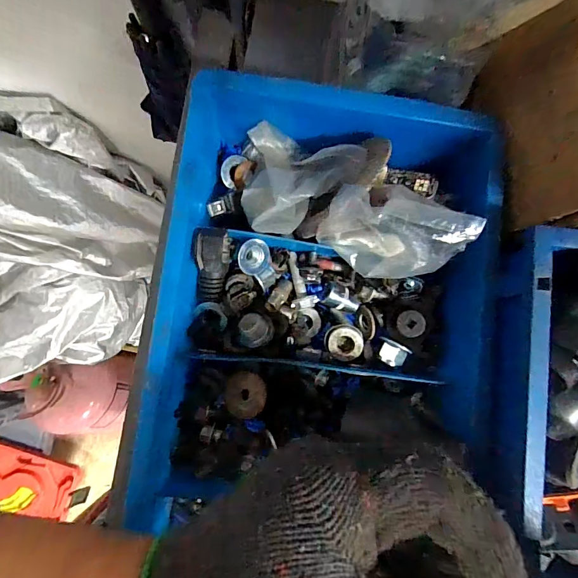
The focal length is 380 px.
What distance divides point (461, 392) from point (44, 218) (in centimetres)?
74.7

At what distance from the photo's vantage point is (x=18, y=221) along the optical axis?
659 millimetres

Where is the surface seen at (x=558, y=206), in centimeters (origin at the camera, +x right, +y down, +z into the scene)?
(14.9, -4.6, 21.1)

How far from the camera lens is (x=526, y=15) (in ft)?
0.576

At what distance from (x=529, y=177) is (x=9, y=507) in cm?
140.8

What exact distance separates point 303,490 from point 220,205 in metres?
0.194

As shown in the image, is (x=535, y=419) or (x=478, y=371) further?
(x=478, y=371)

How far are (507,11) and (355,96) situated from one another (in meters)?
0.102

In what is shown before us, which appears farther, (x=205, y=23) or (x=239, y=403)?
(x=205, y=23)

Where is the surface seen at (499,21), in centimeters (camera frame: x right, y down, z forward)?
(10.2, -12.9, 18.3)

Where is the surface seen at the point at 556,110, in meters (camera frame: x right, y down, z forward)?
(0.146, -0.097, 0.208)

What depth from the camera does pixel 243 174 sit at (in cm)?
28.2

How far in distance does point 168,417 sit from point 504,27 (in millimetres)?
277

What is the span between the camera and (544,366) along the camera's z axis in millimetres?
200

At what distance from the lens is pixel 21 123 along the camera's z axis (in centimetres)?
65.9

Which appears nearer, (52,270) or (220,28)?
(220,28)

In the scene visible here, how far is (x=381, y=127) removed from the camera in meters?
0.271

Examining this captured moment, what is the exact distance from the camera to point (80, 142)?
705 mm

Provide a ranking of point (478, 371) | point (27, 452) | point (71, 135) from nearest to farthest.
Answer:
1. point (478, 371)
2. point (71, 135)
3. point (27, 452)

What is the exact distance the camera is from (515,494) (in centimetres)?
19.9

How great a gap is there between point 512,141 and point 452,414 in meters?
0.179

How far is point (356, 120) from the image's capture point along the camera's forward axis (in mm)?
272

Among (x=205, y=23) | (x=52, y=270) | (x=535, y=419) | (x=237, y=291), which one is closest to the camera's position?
(x=535, y=419)
